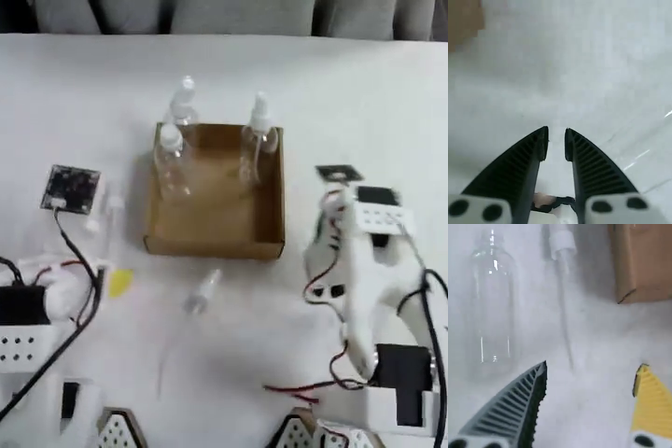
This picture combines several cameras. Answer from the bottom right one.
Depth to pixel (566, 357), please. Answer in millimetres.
191 mm
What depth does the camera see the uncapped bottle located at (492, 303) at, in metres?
0.198 m
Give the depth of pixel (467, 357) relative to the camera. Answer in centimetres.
20.1 cm
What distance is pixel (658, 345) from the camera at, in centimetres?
18.5 cm
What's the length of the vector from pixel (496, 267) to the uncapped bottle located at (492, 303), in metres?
0.034 m
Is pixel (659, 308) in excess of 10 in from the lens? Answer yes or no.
no
